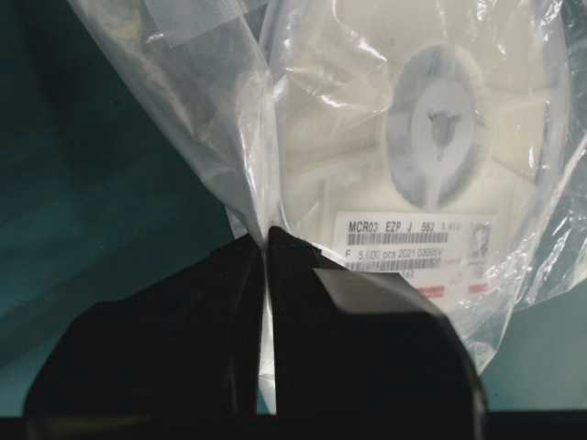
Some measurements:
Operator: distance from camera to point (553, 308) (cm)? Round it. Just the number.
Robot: 28
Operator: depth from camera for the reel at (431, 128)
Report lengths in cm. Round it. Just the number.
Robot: 19
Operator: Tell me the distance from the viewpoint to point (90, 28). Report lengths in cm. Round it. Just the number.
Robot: 15
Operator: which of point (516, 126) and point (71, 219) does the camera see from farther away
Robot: point (516, 126)
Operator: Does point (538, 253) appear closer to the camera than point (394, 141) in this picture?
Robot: no
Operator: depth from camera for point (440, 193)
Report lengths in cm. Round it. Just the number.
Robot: 20
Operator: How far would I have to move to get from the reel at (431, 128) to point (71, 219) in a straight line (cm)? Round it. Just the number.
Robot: 12
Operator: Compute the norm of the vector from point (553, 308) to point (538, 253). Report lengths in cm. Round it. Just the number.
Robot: 4
